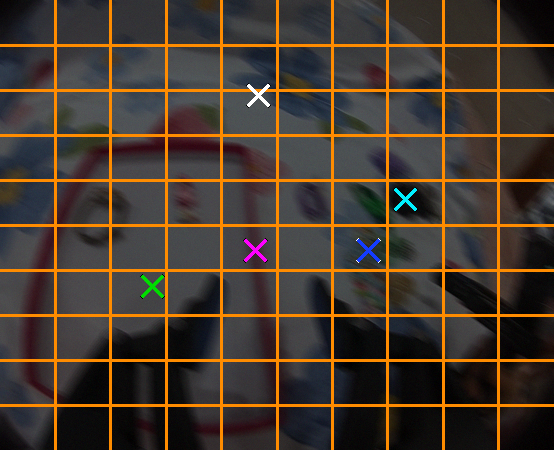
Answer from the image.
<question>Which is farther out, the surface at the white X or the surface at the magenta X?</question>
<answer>The surface at the white X is more distant.</answer>
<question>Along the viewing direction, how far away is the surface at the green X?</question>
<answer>I'd estimate 16 centimeters.</answer>
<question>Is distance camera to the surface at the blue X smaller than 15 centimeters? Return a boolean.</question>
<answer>false</answer>
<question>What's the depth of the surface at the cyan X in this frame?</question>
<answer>That's 31 centimeters.</answer>
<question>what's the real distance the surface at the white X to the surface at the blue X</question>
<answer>Just about 33 centimeters.</answer>
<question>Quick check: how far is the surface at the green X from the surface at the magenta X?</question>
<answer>They're about 10 centimeters apart.</answer>
